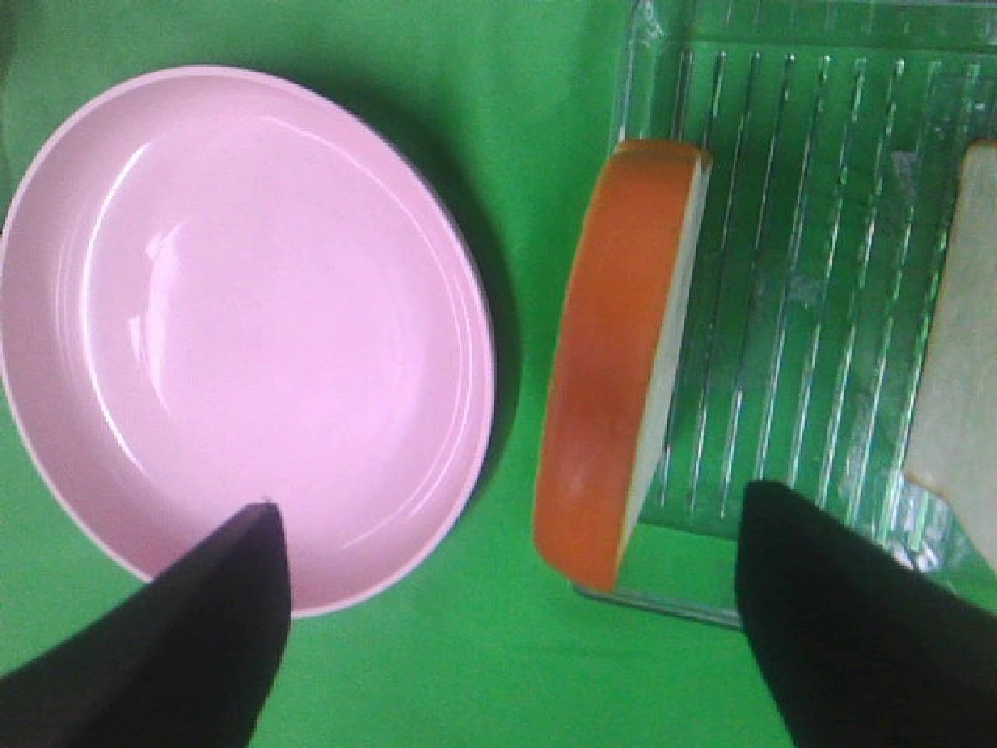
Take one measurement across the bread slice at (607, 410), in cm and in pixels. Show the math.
Actual size ≈ 10.0 cm
Endpoints: (579, 581), (652, 141)
Size in the image = √((652 - 579)² + (581 - 141)²) = 446 px
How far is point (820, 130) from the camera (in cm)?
26.6
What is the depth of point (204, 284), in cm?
32.6
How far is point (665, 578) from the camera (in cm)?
30.5
